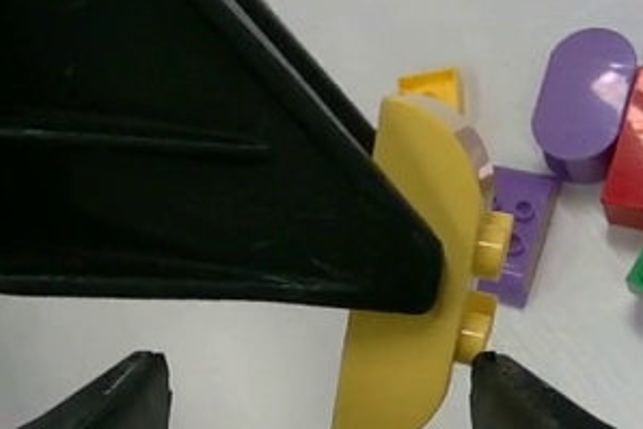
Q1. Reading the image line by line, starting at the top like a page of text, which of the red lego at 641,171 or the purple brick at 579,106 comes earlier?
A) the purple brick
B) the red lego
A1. A

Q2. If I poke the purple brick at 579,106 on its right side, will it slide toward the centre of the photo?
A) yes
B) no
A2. A

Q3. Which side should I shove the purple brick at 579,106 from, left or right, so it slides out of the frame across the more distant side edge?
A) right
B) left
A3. A

